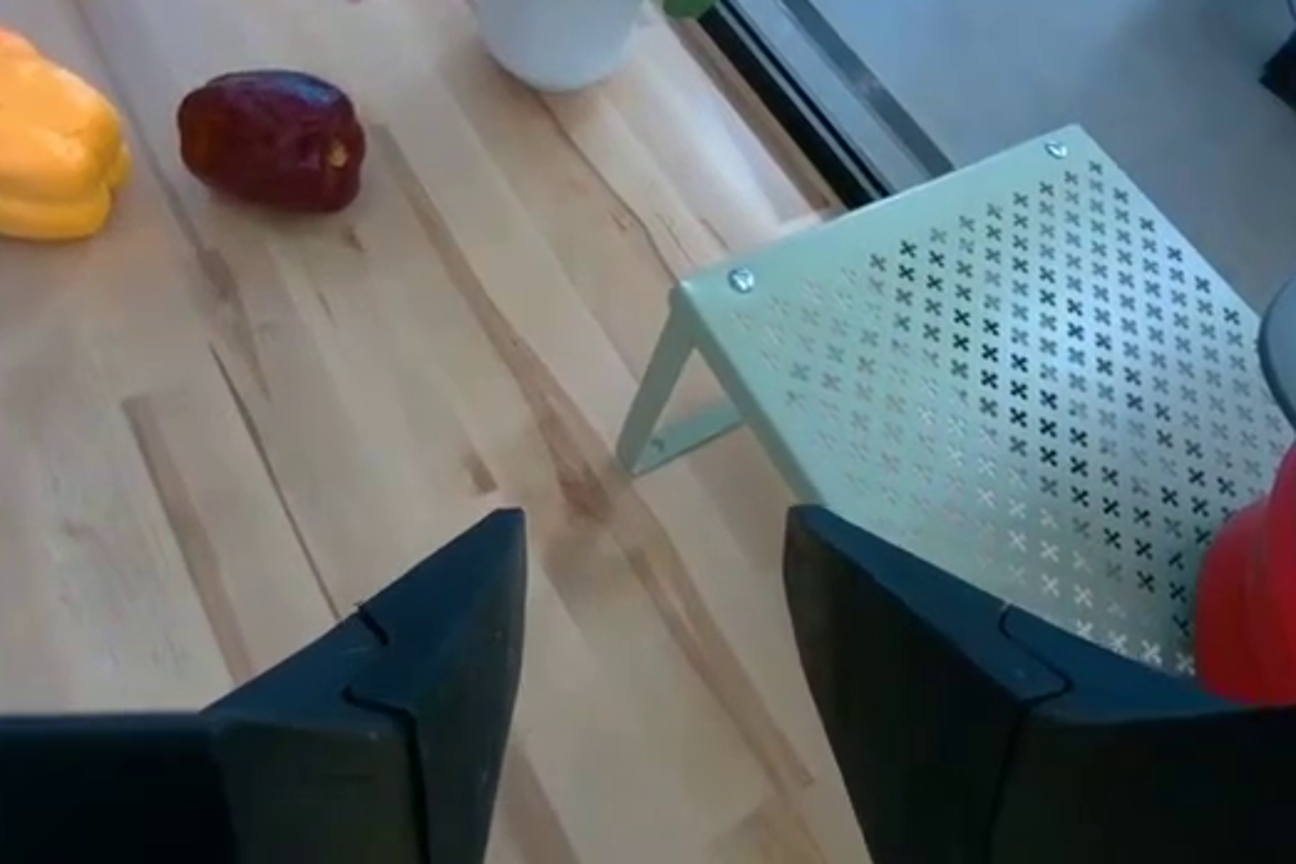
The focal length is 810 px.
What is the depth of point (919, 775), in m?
0.07
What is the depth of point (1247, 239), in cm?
190.2
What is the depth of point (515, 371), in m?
0.40
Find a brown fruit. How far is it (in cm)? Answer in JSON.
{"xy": [266, 122], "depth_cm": 36.9}
